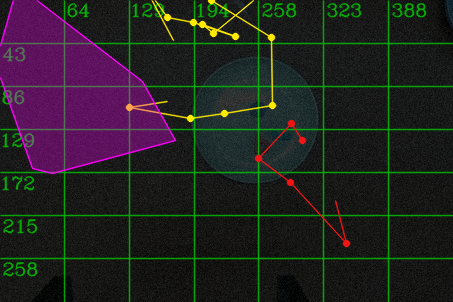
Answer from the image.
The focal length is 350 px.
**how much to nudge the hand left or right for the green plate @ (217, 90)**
0.04m to the right

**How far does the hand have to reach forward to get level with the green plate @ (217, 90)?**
0.40m

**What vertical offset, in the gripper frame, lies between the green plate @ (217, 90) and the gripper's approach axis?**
0.13m up

